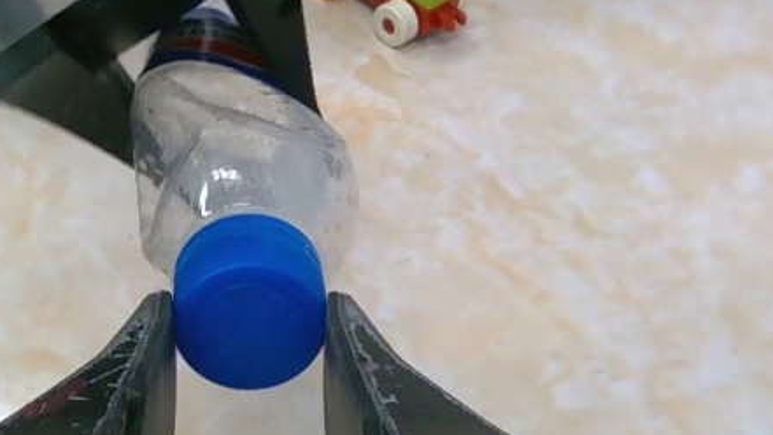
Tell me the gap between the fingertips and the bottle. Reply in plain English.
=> Around 33 mm to the bottle.
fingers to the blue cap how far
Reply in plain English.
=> Close to 16 mm.
